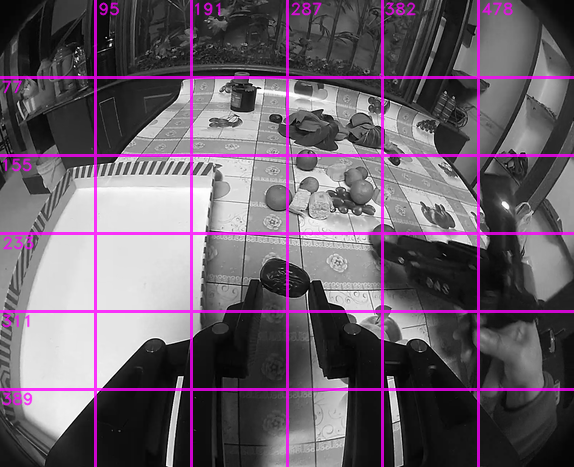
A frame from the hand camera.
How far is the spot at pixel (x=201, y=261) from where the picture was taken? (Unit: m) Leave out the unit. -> 0.201
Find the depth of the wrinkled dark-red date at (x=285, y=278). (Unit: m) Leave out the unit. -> 0.118
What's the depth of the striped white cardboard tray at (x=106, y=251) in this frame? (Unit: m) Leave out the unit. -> 0.177
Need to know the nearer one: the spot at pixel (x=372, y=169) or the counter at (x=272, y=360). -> counter at (x=272, y=360)
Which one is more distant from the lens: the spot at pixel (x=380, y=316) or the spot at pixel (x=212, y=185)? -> spot at pixel (x=212, y=185)
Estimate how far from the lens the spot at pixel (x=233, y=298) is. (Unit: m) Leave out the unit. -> 0.188
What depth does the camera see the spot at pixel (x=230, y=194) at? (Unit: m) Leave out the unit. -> 0.270
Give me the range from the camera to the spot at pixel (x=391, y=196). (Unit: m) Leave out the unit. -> 0.332
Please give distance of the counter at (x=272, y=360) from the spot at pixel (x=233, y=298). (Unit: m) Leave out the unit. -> 0.064
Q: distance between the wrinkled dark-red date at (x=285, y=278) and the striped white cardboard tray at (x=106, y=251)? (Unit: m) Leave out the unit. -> 0.199
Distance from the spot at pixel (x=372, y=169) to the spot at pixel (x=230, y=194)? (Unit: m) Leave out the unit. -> 0.257
